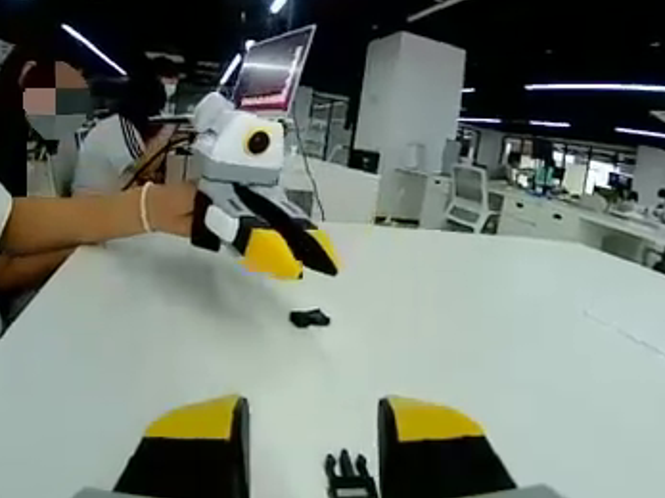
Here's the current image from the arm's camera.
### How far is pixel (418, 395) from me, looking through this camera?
around 24.6cm

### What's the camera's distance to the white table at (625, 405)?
around 23.8cm

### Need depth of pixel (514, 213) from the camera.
around 298.0cm

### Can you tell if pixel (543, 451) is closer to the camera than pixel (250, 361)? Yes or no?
yes

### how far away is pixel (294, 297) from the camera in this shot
around 37.9cm

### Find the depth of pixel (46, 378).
around 18.0cm

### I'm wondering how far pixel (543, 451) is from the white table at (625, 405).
around 11.6cm

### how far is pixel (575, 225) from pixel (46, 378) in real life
around 296.1cm

